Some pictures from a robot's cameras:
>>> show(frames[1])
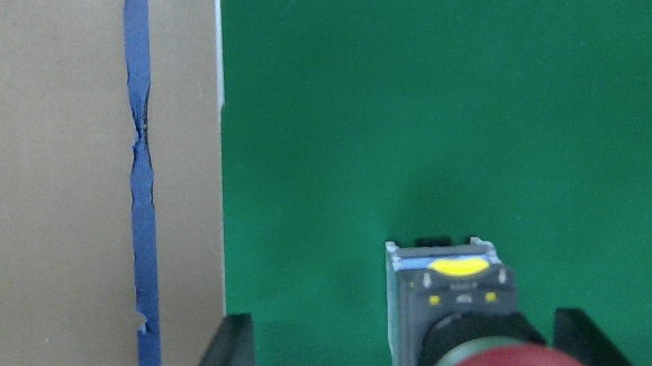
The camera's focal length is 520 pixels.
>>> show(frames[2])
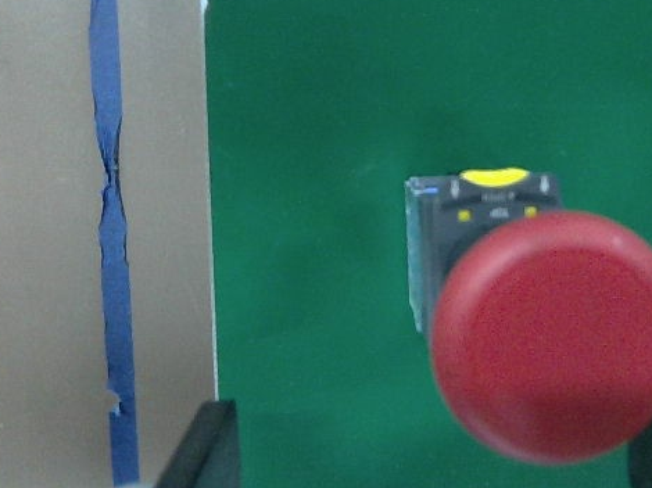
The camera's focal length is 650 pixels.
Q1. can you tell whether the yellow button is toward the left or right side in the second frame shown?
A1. right

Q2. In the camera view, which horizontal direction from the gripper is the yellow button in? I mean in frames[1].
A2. right

